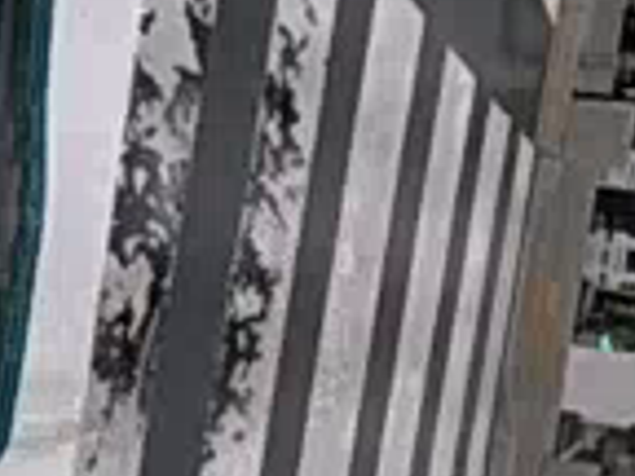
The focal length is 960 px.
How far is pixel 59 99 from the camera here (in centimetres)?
61.7

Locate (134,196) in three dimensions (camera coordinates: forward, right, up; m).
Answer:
(2.074, -0.405, 0.091)

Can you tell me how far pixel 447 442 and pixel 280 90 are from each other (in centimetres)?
307.5

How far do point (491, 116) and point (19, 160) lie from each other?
4897 millimetres

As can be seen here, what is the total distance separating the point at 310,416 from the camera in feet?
10.77

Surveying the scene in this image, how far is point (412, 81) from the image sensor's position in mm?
3816

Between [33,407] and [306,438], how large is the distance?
269.9 cm

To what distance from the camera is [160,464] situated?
7.669ft

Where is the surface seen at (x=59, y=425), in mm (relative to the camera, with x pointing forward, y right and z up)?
(635, -177, -129)

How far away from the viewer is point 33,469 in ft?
2.07

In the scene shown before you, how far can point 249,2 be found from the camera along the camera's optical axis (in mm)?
2461

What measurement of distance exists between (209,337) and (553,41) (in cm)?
459.8

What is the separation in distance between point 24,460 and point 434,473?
4.63 metres

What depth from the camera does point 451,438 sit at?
5382mm

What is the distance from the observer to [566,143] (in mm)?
6653

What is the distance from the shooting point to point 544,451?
24.721 feet

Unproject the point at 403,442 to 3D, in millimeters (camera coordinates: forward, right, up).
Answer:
(4415, 381, -946)

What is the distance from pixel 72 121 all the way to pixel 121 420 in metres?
1.61
